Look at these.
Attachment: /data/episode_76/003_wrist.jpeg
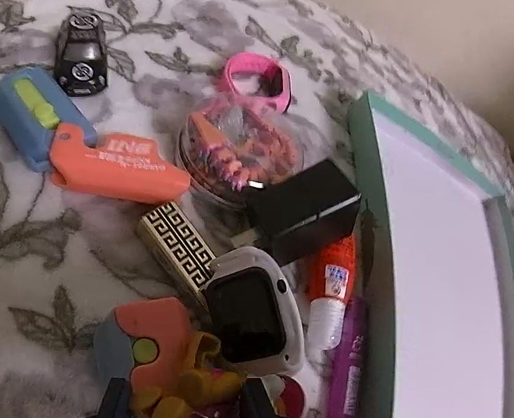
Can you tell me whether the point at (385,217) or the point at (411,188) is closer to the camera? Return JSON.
{"estimate": "point at (385,217)"}
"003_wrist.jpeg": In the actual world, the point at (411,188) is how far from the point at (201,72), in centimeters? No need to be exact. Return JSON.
{"estimate_cm": 20}
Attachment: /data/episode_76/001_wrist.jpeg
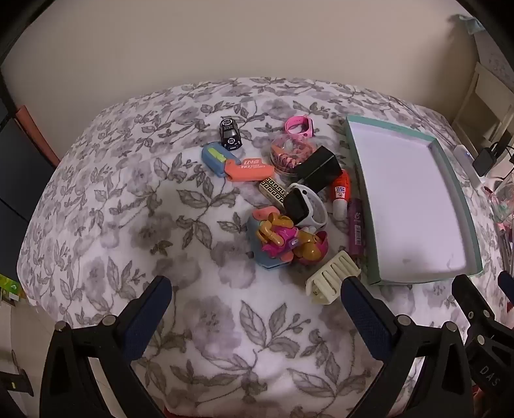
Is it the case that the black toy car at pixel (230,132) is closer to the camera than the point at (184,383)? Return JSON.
{"estimate": false}
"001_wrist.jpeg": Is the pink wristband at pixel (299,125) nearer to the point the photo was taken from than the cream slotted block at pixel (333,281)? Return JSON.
{"estimate": false}
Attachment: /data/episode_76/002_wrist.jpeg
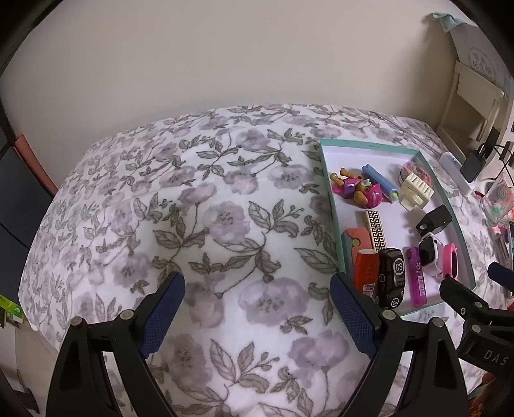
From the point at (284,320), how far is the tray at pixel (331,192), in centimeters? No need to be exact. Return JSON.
{"estimate_cm": 17}
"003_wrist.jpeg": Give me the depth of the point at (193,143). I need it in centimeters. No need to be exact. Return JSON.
{"estimate_cm": 19}
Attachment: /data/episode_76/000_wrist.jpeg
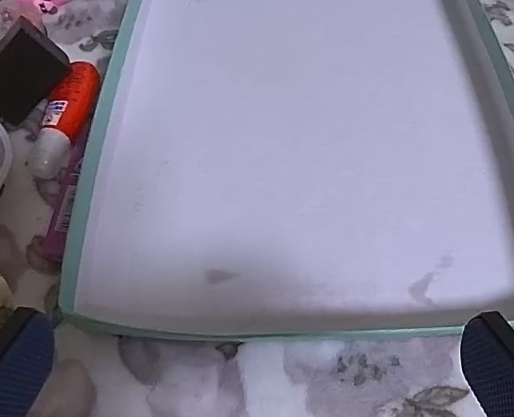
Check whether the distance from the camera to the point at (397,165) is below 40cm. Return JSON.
{"estimate": true}
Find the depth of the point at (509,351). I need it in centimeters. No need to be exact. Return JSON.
{"estimate_cm": 9}
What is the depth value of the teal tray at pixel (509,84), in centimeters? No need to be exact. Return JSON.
{"estimate_cm": 26}
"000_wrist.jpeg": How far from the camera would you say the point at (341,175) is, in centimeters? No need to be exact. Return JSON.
{"estimate_cm": 26}
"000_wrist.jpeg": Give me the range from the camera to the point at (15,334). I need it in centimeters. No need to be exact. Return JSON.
{"estimate_cm": 9}
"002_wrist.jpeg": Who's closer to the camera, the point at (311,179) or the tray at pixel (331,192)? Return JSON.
{"estimate": "tray at pixel (331,192)"}
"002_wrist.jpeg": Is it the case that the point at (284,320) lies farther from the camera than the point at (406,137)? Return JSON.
{"estimate": false}
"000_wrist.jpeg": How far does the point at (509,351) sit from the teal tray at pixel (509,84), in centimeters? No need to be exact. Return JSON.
{"estimate_cm": 22}
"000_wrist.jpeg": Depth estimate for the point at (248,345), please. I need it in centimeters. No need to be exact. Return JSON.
{"estimate_cm": 22}
